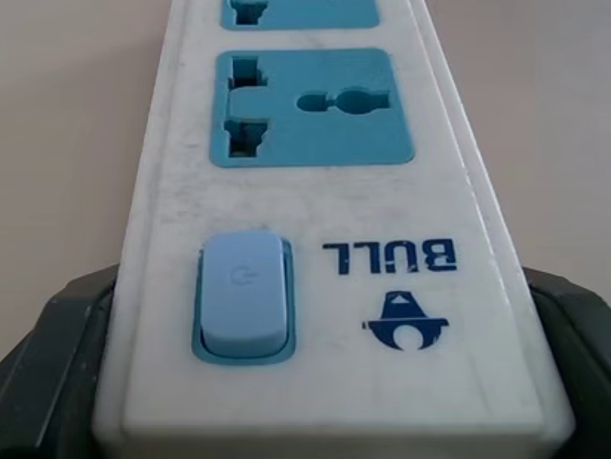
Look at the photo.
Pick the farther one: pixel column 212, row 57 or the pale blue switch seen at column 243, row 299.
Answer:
Farther: pixel column 212, row 57
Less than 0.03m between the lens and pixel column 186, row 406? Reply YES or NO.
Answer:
NO
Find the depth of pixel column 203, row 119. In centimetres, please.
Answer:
The camera is 9.6cm from pixel column 203, row 119.
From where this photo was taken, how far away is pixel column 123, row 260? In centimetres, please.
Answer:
7.7cm, roughly.
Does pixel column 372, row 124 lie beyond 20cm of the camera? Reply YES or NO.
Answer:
NO
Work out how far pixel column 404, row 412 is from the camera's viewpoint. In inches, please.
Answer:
2.6in or so.
